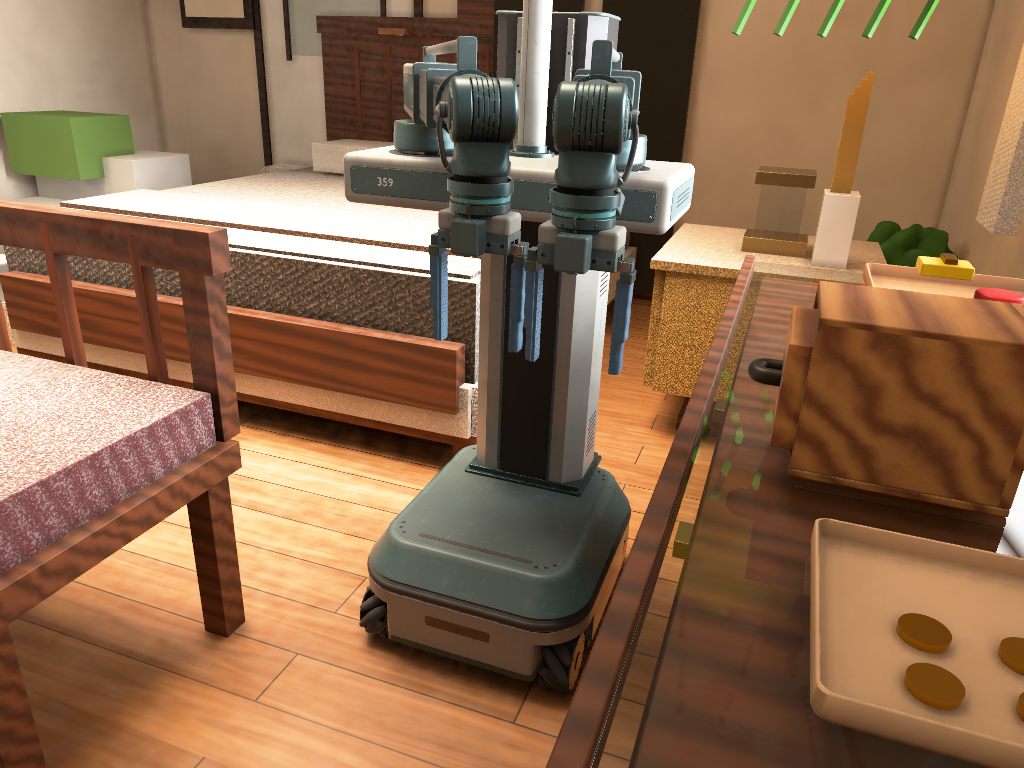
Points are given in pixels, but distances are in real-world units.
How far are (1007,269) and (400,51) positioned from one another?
3168mm

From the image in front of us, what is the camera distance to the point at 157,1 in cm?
461.6

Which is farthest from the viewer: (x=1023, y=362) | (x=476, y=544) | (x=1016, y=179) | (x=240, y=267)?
(x=240, y=267)

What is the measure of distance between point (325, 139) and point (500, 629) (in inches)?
149.71

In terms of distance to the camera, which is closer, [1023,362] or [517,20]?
[1023,362]

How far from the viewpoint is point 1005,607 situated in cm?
53.3

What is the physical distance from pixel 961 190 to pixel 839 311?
10.280ft

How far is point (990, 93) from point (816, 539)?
3.226m

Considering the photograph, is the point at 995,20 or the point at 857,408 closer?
the point at 857,408

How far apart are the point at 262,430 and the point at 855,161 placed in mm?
2047

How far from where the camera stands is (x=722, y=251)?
8.195 feet

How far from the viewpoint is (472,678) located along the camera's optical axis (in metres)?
1.540

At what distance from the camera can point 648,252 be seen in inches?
159.64

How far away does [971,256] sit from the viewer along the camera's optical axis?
2.859 metres

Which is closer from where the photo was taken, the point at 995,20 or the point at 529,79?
the point at 529,79

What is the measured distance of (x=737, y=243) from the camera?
263.0 centimetres

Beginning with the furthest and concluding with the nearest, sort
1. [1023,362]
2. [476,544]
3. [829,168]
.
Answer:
[829,168] > [476,544] > [1023,362]

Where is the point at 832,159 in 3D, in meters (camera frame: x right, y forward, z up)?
(1.541, 3.641, 1.079)

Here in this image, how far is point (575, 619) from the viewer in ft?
4.749

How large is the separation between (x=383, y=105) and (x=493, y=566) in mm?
3505

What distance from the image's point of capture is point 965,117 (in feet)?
11.149

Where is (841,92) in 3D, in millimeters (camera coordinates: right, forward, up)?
(1537, 3532, 1359)

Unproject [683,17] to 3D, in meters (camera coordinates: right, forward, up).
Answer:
(0.817, 3.607, 1.746)
